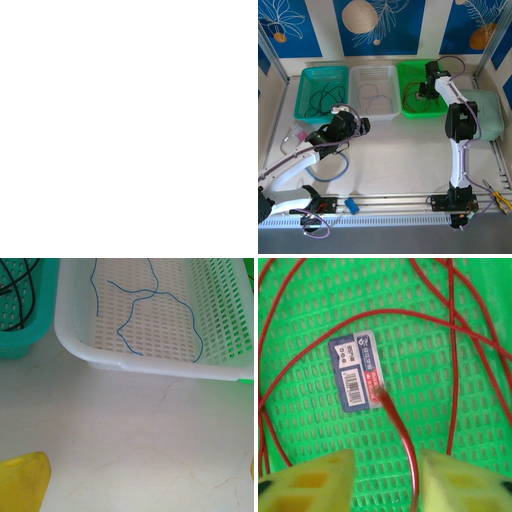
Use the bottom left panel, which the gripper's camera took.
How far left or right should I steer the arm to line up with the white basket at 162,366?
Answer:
right 0.5 inches
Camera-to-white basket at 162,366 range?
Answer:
8.2 inches
